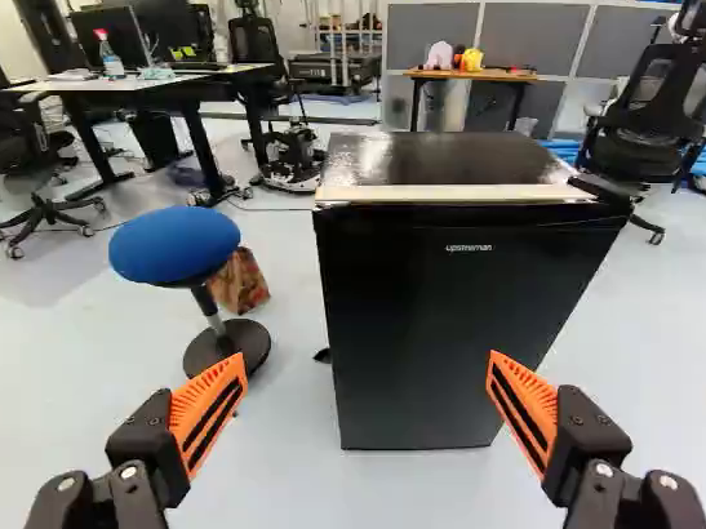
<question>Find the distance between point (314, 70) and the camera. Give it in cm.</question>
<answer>523.2 cm, roughly.</answer>
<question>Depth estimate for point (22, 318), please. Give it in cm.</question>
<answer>Around 140.3 cm.</answer>
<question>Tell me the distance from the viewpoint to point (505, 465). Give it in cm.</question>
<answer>82.1 cm, roughly.</answer>
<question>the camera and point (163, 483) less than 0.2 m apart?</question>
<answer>Yes</answer>
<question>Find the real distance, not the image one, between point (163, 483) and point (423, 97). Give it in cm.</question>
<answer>The distance is about 360.3 cm.</answer>
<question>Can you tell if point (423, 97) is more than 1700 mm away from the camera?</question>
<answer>Yes</answer>
